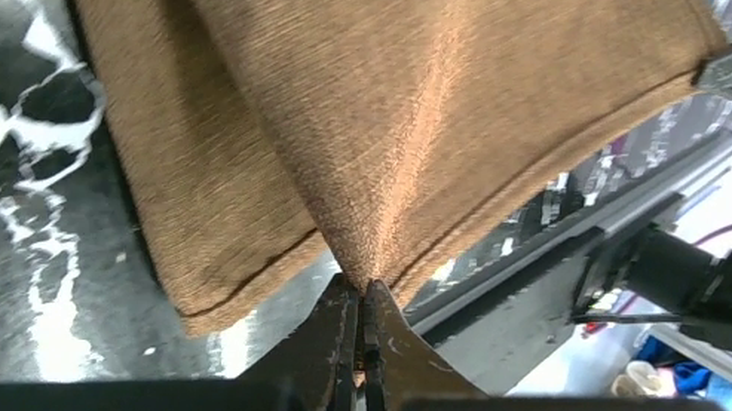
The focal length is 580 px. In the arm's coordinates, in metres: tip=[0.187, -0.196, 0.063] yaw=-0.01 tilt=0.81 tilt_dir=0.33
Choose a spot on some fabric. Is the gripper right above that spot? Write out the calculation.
Fabric: at (364, 46)
Spot straight below the gripper: (254, 211)
Offset right in the picture ~ 0.021 m
Offset up in the picture ~ 0.053 m
Picture right, in the arm's axes = (cos(yaw), sin(yaw)) = (cos(-0.01), sin(-0.01)) = (1.000, -0.010)
Picture up, in the arm's axes = (-sin(yaw), cos(yaw)) = (0.010, 1.000)
Move = offset right * picture right + offset up * picture up = 0.021 * (1.000, -0.010) + 0.053 * (0.010, 1.000) = (0.022, 0.053) m
New position = tip + move = (0.187, -0.196) + (0.022, 0.053) = (0.209, -0.143) m
Length of the move = sqrt(0.022**2 + 0.053**2) = 0.057 m
Lined up (within 0.02 m)? 0.057 >= 0.02, so no
